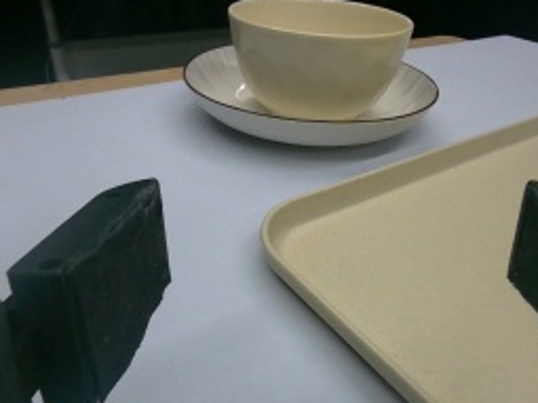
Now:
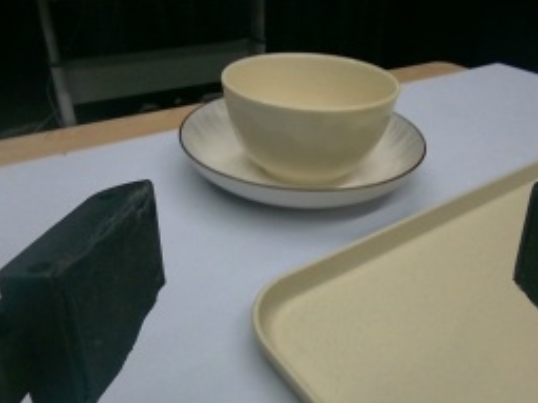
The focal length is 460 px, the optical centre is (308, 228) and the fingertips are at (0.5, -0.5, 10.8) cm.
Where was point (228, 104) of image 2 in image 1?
[234, 42]
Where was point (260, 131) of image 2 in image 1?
[268, 65]
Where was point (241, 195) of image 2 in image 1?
[248, 132]
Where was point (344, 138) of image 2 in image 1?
[357, 70]
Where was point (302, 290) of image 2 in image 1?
[312, 217]
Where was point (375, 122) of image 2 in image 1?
[387, 57]
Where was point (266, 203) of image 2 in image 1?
[274, 140]
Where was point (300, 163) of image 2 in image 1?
[310, 99]
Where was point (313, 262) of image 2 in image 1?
[322, 189]
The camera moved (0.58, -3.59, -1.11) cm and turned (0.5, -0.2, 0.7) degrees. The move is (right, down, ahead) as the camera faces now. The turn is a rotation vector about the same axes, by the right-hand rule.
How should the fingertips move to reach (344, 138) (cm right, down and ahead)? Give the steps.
Same point in image 1: (357, 70)
Lens distortion: small
Corrected for the turn = (357, 70) rotated by (-0.5, 0.2, -0.7) degrees = (357, 74)
Parallax in y = 74 - 138 = -64 px
Pixels from centre = 74 - 228 = -154 px
Depth = (focal length * move down - pixels from centre * move ahead) / parallax = (460 * (-3.59) - (-154) * (-1.11)) / (-64) = (-1651.4 - 170.94) / (-64) = -1822.34 / (-64) = 28.5 cm
Right of the camera = (x - centre x) * depth / focal length = (344 - 308) * 28.5 / 460 = 2.2 cm
Down from the camera = (y - centre y) * depth / focal length = (138 - 228) * 28.5 / 460 = -5.6 cm
Offset = (right, down, depth) - fingertips = (2.2, -5.6, 28.5) - (0.5, -0.5, 10.8) = (1.7, -5.1, 17.7) cm
Between the fingers? no
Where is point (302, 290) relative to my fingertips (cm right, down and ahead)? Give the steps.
Same point in image 1: (312, 217)
Lens distortion: small
Corrected for the turn = (312, 217) rotated by (-0.5, 0.2, -0.7) degrees = (313, 221)
Parallax in y = 221 - 290 = -69 px
Pixels from centre = 221 - 228 = -7 px
Depth = (focal length * move down - pixels from centre * move ahead) / parallax = (460 * (-3.59) - (-7) * (-1.11)) / (-69) = (-1651.4 - 7.77) / (-69) = -1659.17 / (-69) = 24.0 cm
Right of the camera = (x - centre x) * depth / focal length = (302 - 308) * 24.0 / 460 = -0.3 cm
Down from the camera = (y - centre y) * depth / focal length = (290 - 228) * 24.0 / 460 = 3.2 cm
Offset = (right, down, depth) - fingertips = (-0.3, 3.2, 24.0) - (0.5, -0.5, 10.8) = (-0.8, 3.7, 13.2) cm
Between the fingers? no
